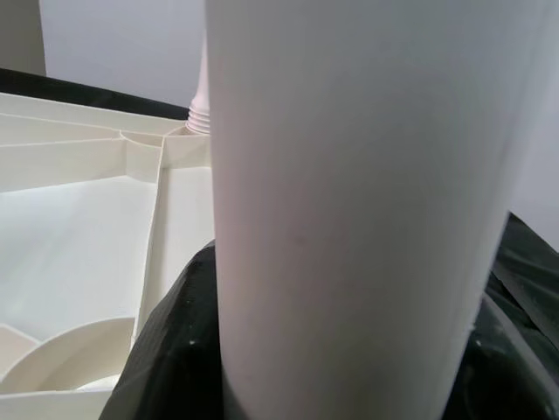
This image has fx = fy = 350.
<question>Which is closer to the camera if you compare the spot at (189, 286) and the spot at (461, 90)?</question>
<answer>spot at (461, 90)</answer>
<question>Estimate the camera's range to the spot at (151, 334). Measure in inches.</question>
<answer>2.3</answer>
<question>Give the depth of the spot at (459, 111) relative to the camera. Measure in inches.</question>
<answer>1.7</answer>
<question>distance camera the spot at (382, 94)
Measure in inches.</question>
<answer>1.7</answer>
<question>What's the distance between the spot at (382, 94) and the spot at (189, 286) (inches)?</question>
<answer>1.8</answer>
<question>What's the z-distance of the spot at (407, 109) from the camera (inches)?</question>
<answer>1.7</answer>
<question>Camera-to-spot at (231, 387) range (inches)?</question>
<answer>2.3</answer>
